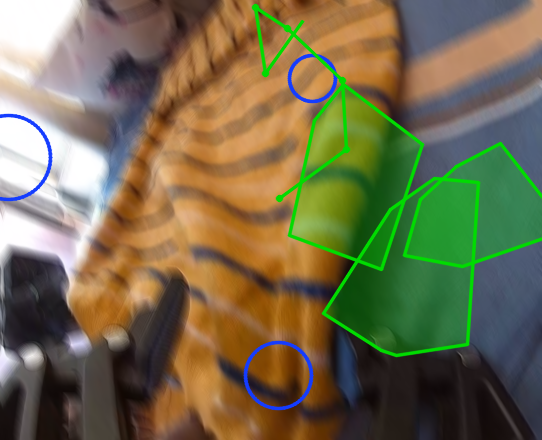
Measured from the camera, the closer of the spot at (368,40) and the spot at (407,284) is the spot at (407,284).
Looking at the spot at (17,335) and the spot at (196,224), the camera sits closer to the spot at (196,224).
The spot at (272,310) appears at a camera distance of 12 centimetres.
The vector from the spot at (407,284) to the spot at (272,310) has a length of 5 centimetres.
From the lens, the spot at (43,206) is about 129 centimetres away.
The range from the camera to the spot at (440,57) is 11 centimetres.
